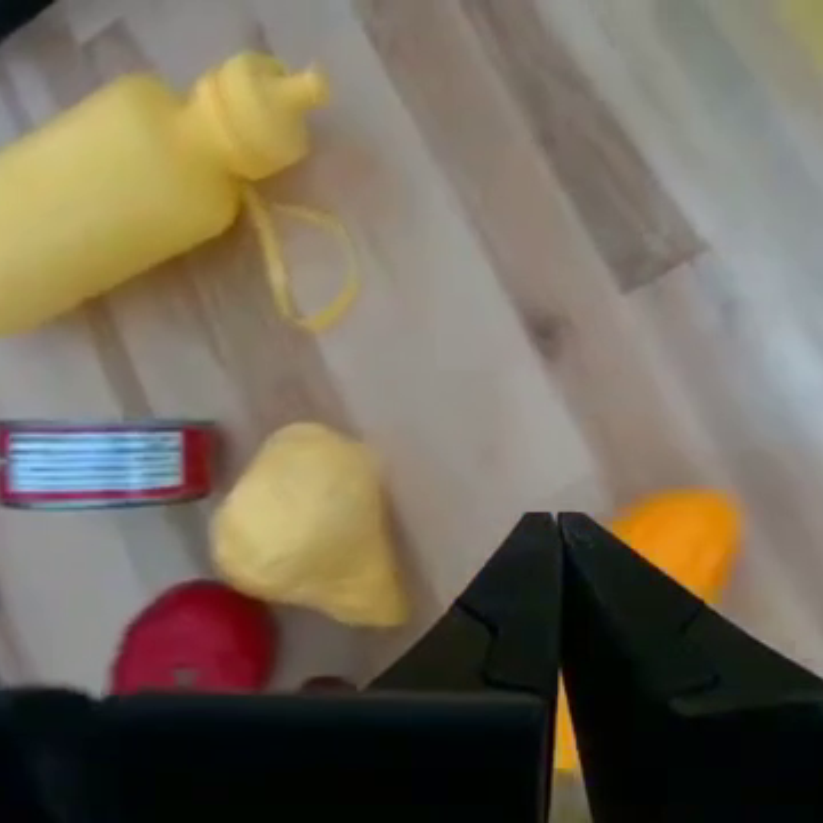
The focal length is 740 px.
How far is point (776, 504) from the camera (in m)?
0.293
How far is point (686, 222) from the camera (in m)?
0.306
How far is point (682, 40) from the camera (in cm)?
31.0
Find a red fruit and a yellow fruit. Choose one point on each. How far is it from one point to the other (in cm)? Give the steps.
Red fruit: at (197, 648), depth ≈ 29.0 cm
Yellow fruit: at (298, 529), depth ≈ 26.9 cm
Offset across the image ≈ 6.7 cm
Depth offset = 29.0 - 26.9 = 2.1 cm
Total distance = √(offset across the image² + depth offset²) = √(6.7² + 2.1²) = 7.0 cm
